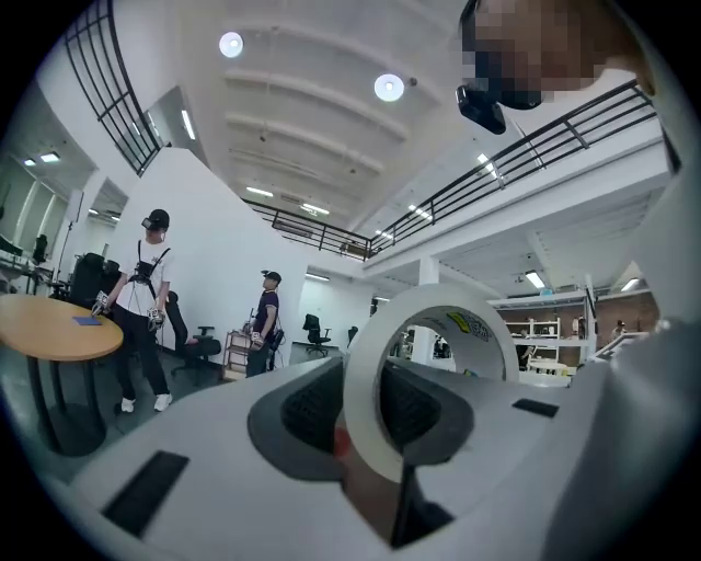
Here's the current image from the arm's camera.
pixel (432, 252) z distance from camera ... 267 centimetres
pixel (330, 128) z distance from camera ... 399 centimetres
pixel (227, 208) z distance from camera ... 230 centimetres
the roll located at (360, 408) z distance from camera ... 7 centimetres
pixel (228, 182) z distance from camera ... 502 centimetres
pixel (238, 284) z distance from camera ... 228 centimetres
